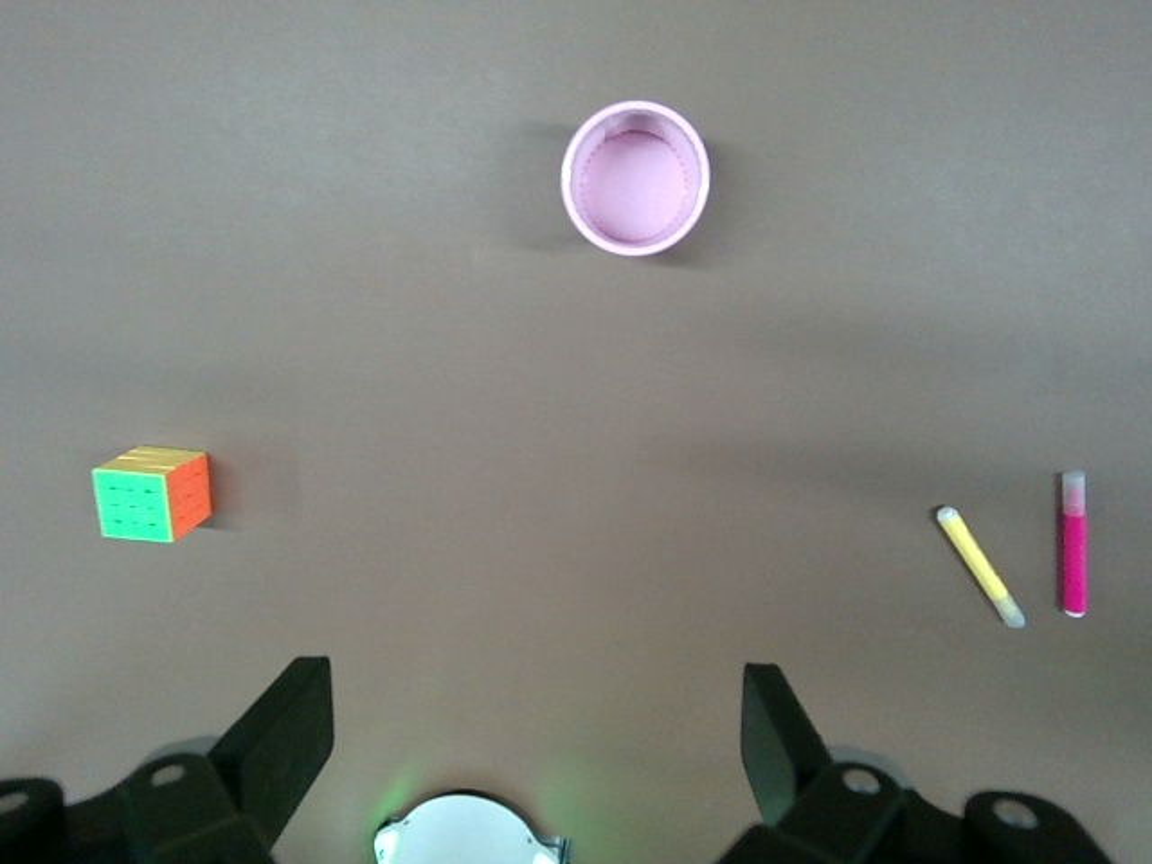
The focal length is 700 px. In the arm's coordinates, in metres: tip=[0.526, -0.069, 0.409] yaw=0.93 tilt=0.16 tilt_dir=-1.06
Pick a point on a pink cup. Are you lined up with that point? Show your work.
Pink cup: pixel (634, 175)
Where the gripper would land: (602, 394)
Error right in the image ≈ 0.025 m
Error up in the image ≈ 0.166 m
Image right, in the arm's axes = (cos(yaw), sin(yaw)) = (cos(0.93), sin(0.93)) = (0.598, 0.802)
Image up, in the arm's axes = (-sin(yaw), cos(yaw)) = (-0.802, 0.598)
Move = error right × image right + error up × image up = 0.025 × (0.598, 0.802) + 0.166 × (-0.802, 0.598) = (-0.118, 0.119) m
New position = tip + move = (0.526, -0.069) + (-0.118, 0.119) = (0.408, 0.050) m
Length of the move = √((-0.118)² + 0.119²) = 0.168 m
Lined up (within 0.02 m)? 0.168 ≥ 0.02, so no
